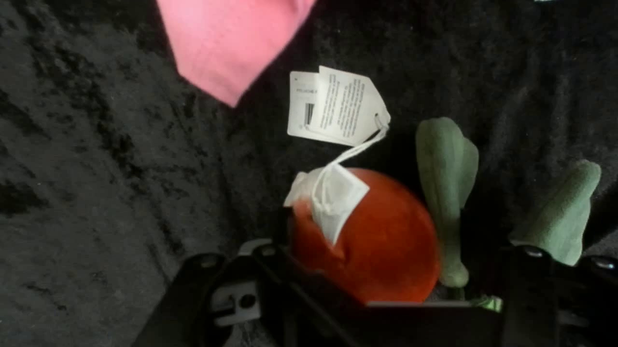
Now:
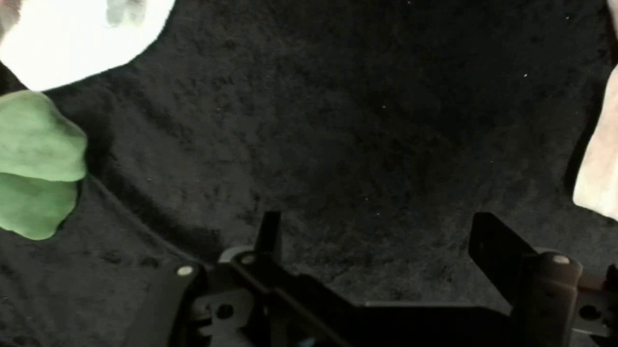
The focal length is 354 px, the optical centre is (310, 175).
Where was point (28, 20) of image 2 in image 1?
out of view
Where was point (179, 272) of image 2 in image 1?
on the gripper
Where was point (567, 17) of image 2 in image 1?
out of view
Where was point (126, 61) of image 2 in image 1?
out of view
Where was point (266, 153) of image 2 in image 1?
out of view
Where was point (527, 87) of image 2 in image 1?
out of view
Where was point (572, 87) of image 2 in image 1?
out of view
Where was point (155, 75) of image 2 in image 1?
out of view
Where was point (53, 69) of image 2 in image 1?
out of view
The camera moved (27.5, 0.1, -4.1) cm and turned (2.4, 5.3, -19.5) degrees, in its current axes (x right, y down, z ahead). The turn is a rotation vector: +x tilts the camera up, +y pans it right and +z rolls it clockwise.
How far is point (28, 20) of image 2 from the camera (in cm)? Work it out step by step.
Match in image 1: out of view, so can't triangulate
Depth by eye ~ 19.8 cm
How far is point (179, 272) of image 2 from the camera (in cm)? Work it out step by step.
Match in image 1: it moves with the camera, so can't triangulate
Depth by eye ~ 10.5 cm
